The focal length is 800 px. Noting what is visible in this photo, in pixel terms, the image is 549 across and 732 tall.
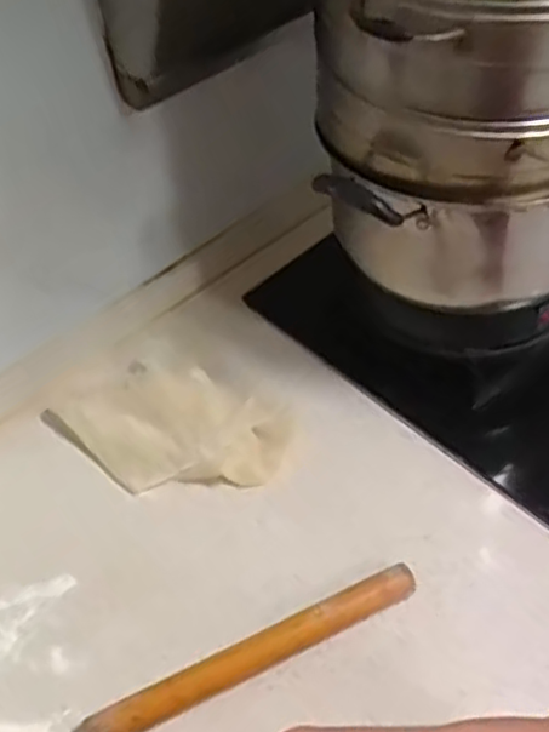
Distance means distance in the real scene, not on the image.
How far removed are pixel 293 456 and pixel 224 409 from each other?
0.09 m

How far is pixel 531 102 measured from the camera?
0.65 meters

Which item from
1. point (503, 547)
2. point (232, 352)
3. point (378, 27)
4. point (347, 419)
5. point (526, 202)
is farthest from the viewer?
point (232, 352)

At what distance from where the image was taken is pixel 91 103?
74.3cm

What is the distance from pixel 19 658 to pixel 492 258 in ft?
1.78

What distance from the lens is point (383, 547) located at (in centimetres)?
72.8

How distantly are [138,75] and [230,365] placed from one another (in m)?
0.33

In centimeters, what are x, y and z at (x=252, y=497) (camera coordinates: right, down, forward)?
(-2.0, 12.4, 76.3)

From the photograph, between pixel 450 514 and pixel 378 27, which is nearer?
pixel 378 27

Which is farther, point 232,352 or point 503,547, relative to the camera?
point 232,352

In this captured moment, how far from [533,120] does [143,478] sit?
1.586 ft

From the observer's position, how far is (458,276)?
75.3cm

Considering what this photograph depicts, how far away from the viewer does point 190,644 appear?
691mm

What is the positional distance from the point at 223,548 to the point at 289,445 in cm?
11.7

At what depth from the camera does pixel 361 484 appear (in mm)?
766

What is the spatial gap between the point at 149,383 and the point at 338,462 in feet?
0.68

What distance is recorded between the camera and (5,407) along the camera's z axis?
85.4 centimetres

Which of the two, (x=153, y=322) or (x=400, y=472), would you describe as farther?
(x=153, y=322)

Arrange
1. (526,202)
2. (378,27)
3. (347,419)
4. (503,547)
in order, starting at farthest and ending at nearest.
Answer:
(347,419) > (503,547) > (526,202) > (378,27)

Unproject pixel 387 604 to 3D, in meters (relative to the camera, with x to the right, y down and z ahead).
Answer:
(0.096, 0.200, 0.681)

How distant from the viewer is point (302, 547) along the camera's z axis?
0.74 metres

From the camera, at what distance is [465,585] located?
69.3cm

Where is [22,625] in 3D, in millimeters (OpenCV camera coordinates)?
(-216, 222, 712)
